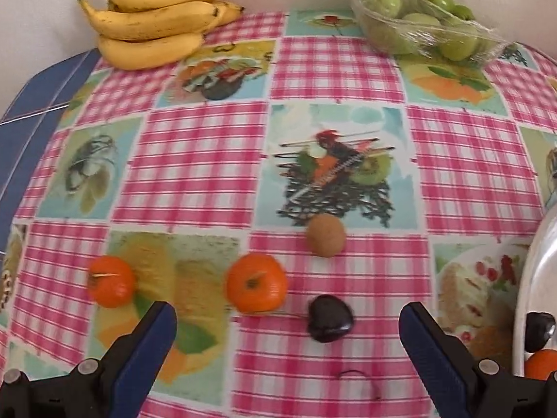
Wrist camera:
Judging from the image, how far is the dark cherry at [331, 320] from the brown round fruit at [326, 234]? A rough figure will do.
2 inches
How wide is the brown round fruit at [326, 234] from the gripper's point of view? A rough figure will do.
1 inch
